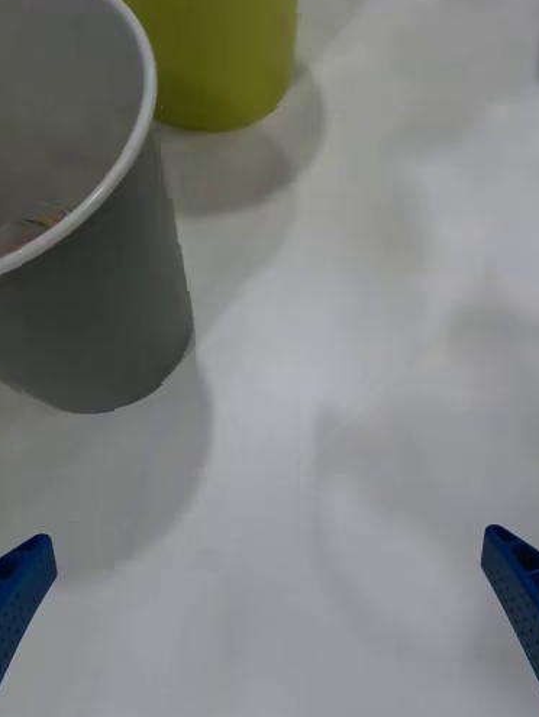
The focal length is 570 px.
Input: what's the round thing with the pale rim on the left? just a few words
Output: a gray bin or cup
Input: ok so the gray bin at <67, 284> and the green bin at <210, 15>, which one is further away from the camera in this shot
Use a full sentence.
Output: Ranking the gray bin at <67, 284> and the green bin at <210, 15> by depth, the farther comes out as the green bin.
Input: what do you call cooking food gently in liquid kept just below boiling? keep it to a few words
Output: simmering
Input: Estimate the distance from the camera to pixel <136, 659>. Tell me briefly.
Output: Looking through the camera, pixel <136, 659> is about 37 cm away.
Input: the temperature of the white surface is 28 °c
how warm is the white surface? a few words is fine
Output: 28 °c
Input: Is pixel <519, 168> less than 100 cm away from where the picture was taken?
Output: Yep
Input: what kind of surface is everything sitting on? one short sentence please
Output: it's a plain, smooth white surface with soft shadows on it.
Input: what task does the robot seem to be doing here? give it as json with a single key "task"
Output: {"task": "sorting or placing items into containers"}
Input: Please tell me the depth of pixel <303, 155> as seen from the camera. Use a full sentence.
Output: From the viewpoint of this photo, pixel <303, 155> is 53 cm away.
